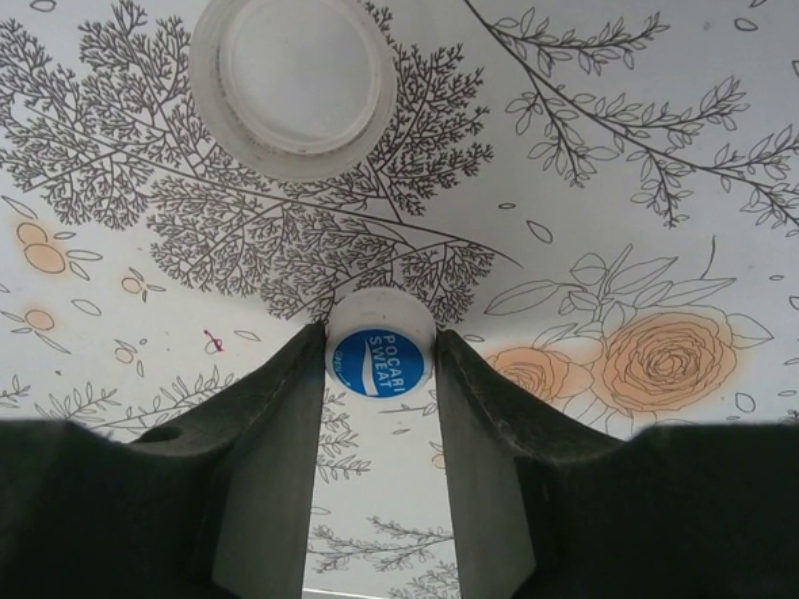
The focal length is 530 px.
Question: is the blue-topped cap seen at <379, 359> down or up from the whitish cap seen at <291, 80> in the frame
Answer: Down

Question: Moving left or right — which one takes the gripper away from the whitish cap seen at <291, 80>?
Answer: Right

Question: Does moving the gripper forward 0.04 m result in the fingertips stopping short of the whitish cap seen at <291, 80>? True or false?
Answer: False

